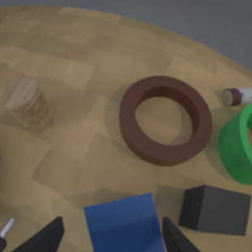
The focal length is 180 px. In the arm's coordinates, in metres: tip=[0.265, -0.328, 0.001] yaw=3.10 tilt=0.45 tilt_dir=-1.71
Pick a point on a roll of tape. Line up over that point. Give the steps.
Roll of tape: pixel (240, 150)
Going straight down, the gripper lands at: (112, 225)
Gap right in the picture ≈ 0.135 m
Gap up in the picture ≈ 0.064 m
Picture right, in the arm's axes = (cos(yaw), sin(yaw)) = (cos(3.10), sin(3.10)) = (-0.999, 0.042)
Picture up, in the arm's axes = (-sin(yaw), cos(yaw)) = (-0.042, -0.999)
Move = gap right * picture right + gap up * picture up = 0.135 * (-0.999, 0.042) + 0.064 * (-0.042, -0.999) = (-0.138, -0.058) m
Target = tip + move = (0.265, -0.328) + (-0.138, -0.058) = (0.127, -0.386) m
Length of the move = sqrt((-0.138)^2 + (-0.058)^2) = 0.150 m
Already lined up (within 0.02 m)? 0.150 >= 0.02, so no
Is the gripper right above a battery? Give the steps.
Battery: pixel (238, 96)
Going straight down, the gripper lands at: (112, 225)
Gap right in the picture ≈ 0.172 m
Gap up in the picture ≈ 0.147 m
Picture right, in the arm's axes = (cos(yaw), sin(yaw)) = (cos(3.10), sin(3.10)) = (-0.999, 0.042)
Picture up, in the arm's axes = (-sin(yaw), cos(yaw)) = (-0.042, -0.999)
Move = gap right * picture right + gap up * picture up = 0.172 * (-0.999, 0.042) + 0.147 * (-0.042, -0.999) = (-0.178, -0.140) m
Target = tip + move = (0.265, -0.328) + (-0.178, -0.140) = (0.087, -0.468) m
Length of the move = sqrt((-0.178)^2 + (-0.140)^2) = 0.226 m
Lined up (within 0.02 m)? 0.226 >= 0.02, so no
